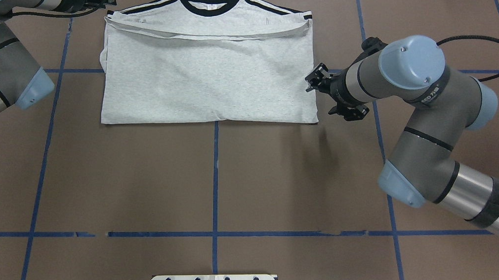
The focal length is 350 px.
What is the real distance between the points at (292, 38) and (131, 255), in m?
0.66
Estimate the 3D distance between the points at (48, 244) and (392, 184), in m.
0.69
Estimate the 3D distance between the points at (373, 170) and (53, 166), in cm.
74.8
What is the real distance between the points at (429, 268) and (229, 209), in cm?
44.2
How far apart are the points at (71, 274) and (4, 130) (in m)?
0.38
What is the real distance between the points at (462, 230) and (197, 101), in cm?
66.5
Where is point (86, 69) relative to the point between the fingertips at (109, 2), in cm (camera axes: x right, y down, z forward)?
-8.4, 14.8, 7.7
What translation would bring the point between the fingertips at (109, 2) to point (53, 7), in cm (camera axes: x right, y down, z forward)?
-4.2, 6.6, -18.3
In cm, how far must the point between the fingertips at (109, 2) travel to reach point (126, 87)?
20.6
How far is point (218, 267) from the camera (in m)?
0.73
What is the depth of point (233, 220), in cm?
76.5
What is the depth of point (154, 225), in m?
0.76
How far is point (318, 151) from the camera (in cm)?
82.7
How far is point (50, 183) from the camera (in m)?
0.79
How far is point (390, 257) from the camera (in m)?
0.74
